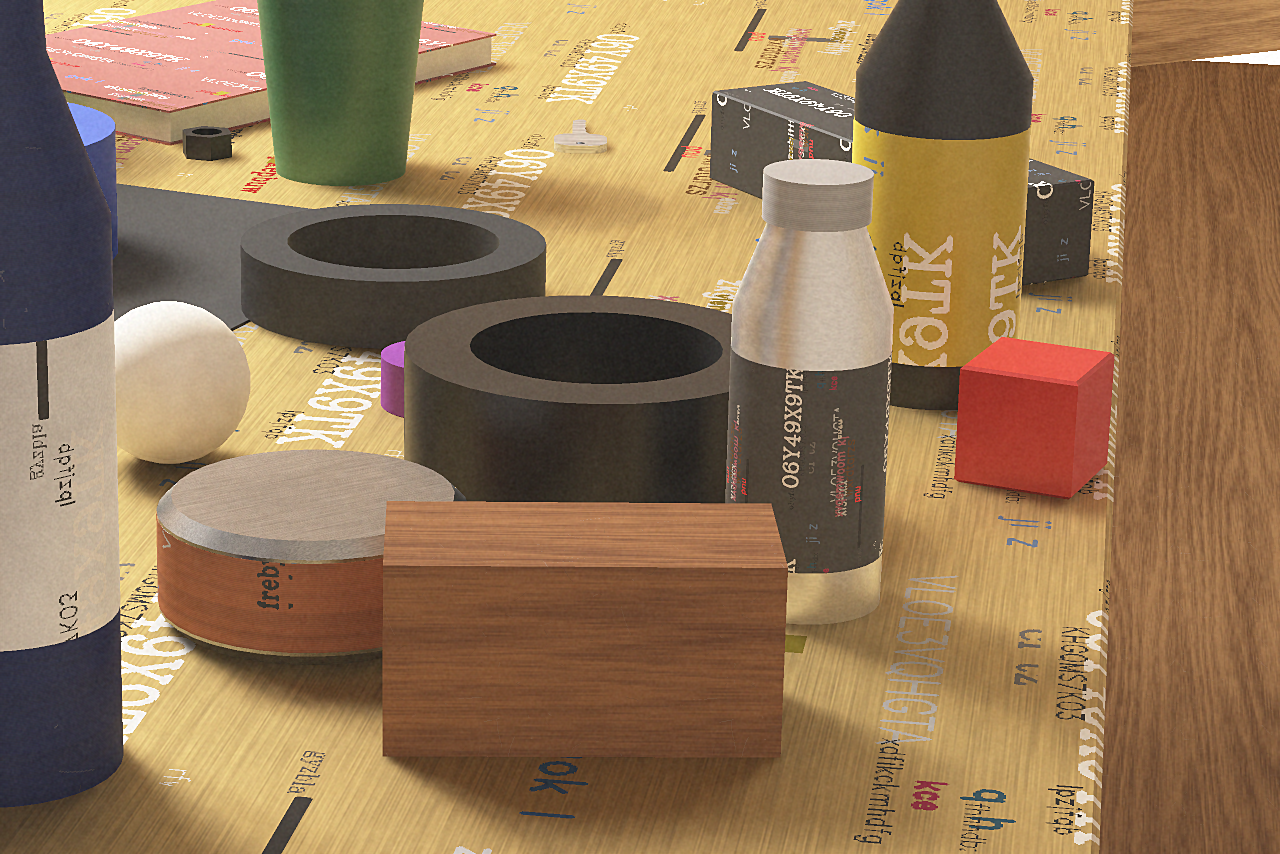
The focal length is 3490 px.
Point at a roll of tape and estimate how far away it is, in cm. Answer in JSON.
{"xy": [566, 422], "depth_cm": 99.4}
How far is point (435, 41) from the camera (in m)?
1.639
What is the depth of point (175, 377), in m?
1.055
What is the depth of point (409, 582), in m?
0.855
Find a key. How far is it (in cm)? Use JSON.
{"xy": [580, 140], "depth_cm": 150.3}
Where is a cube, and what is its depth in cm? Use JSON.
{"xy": [1034, 417], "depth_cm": 106.8}
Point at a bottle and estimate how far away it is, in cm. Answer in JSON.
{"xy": [815, 386], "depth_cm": 94.3}
